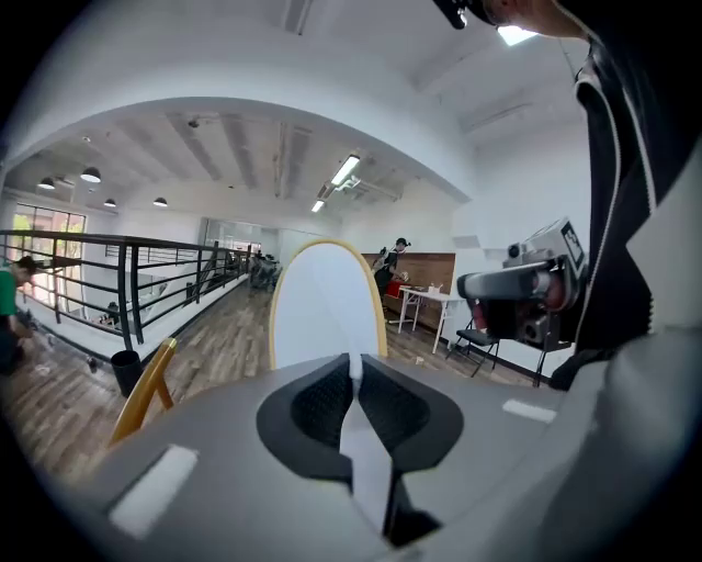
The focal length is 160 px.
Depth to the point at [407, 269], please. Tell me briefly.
From the lens, the point at [407, 269] is about 3377 millimeters away.
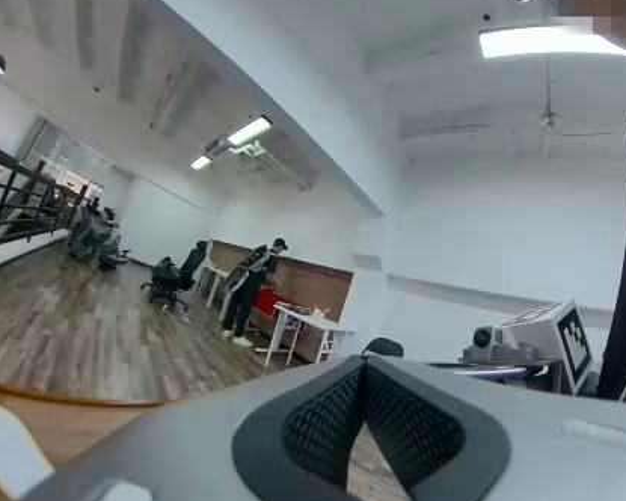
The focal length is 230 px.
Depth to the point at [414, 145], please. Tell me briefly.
From the lens, the point at [414, 145] is about 2513 millimeters away.
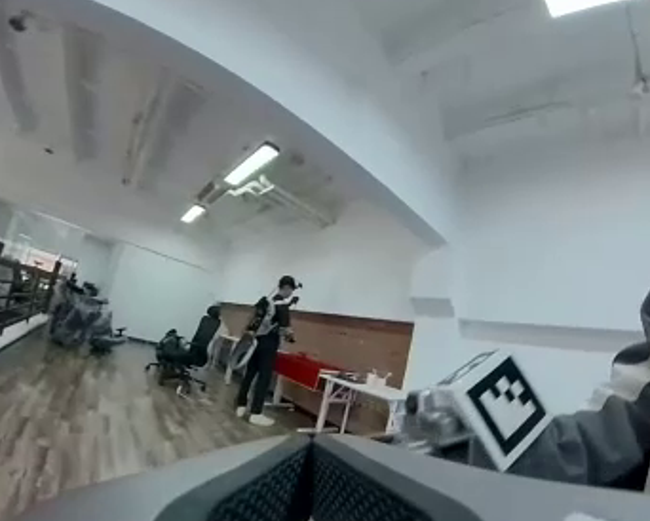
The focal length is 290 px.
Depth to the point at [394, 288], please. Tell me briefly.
From the lens, the point at [394, 288] is about 3072 millimeters away.
